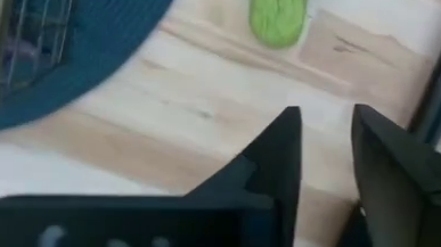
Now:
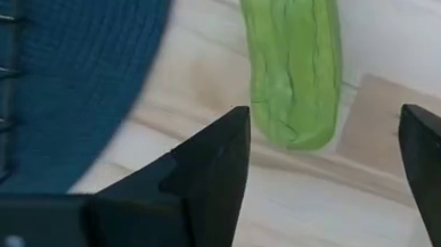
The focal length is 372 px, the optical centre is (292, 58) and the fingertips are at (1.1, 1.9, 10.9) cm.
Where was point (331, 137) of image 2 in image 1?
[297, 39]
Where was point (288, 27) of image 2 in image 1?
out of view
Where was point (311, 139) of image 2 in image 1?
[287, 36]
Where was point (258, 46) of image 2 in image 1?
out of view
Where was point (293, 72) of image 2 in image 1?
out of view
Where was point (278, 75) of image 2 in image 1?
out of view
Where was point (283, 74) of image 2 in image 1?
out of view
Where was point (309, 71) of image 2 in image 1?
out of view
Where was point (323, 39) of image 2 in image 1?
out of view
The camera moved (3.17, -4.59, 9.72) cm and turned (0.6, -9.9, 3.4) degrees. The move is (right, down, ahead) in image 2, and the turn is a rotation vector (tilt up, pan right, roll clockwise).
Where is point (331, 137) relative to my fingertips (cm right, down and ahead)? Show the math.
In image 1: (297, 39)
Lens distortion: small
Without the rotation = (297, 39) rotated by (-0.6, 9.9, -3.4) degrees = (361, 40)
Disparity in y = 40 - 137 = -97 px
Pixels from centre = 40 - 58 = -18 px
Depth = (focal length * move down - pixels from centre * move ahead) / disparity = (372 * (-4.59) - (-18) * 9.72) / (-97) = (-1707.48 - (-174.96)) / (-97) = -1532.52 / (-97) = 15.8 cm
Right of the camera = (x - centre x) * depth / focal length = (331 - 292) * 15.8 / 372 = 1.7 cm
Down from the camera = (y - centre y) * depth / focal length = (137 - 58) * 15.8 / 372 = 3.4 cm
From the fingertips = (right, down, depth) - fingertips = (1.7, 3.4, 15.8) - (1.1, 1.9, 10.9) = (0.6, 1.5, 4.9) cm
Would the fingertips close on that exact spot? no
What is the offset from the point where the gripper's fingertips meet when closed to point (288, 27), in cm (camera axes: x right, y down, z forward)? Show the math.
In image 1: out of view, so can't triangulate
Depth: about 14.3 cm
Right of the camera = (x - centre x) * depth / focal length = (288 - 292) * 14.3 / 372 = -0.2 cm
Down from the camera = (y - centre y) * depth / focal length = (27 - 58) * 14.3 / 372 = -1.2 cm
From the fingertips = (right, down, depth) - fingertips = (-0.2, -1.2, 14.3) - (1.1, 1.9, 10.9) = (-1.3, -3.1, 3.4) cm
Would the fingertips close on that exact spot? no
